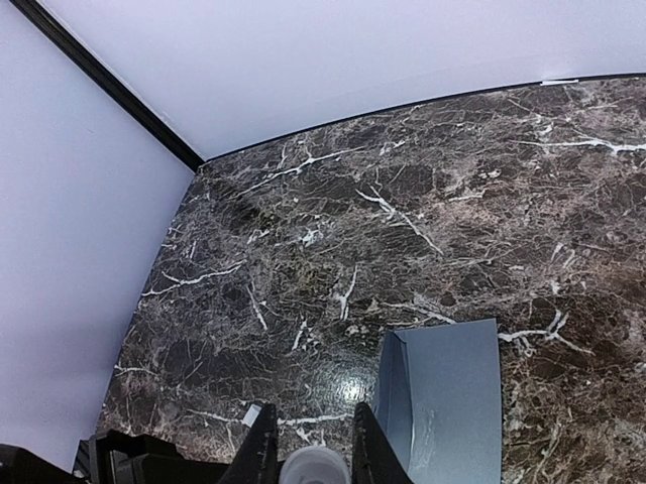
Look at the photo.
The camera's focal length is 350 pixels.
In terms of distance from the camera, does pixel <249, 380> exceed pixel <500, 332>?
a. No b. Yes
b
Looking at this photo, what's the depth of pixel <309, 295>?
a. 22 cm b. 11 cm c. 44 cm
c
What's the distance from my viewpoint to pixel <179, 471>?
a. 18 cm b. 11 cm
b
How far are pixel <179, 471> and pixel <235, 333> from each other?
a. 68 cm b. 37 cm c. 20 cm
b
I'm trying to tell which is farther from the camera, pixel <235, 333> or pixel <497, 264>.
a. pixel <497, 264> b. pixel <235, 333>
b
